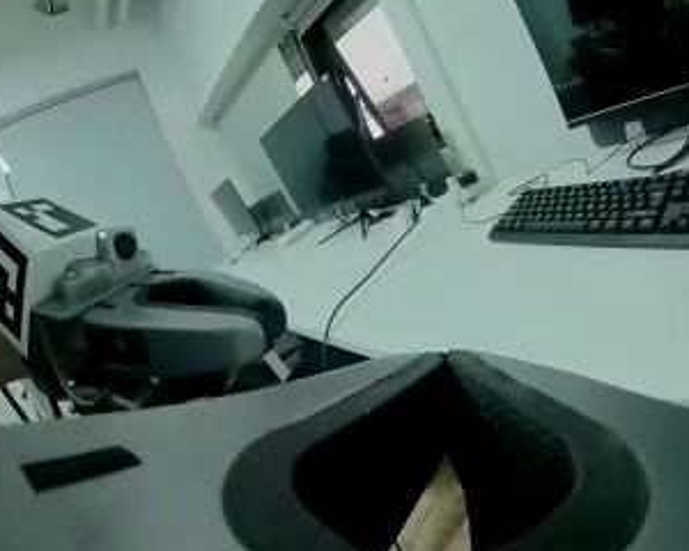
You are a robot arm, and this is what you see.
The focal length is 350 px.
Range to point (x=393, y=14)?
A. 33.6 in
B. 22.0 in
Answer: A. 33.6 in
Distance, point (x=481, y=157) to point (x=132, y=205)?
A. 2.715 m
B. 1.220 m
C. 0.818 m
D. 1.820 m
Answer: A. 2.715 m
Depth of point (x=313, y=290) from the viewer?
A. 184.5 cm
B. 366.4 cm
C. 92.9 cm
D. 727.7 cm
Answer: C. 92.9 cm
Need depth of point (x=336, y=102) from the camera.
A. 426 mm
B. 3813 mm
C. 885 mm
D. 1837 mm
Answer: C. 885 mm
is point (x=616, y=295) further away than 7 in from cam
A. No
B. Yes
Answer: B. Yes
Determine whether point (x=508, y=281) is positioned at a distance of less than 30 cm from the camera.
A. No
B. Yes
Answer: A. No
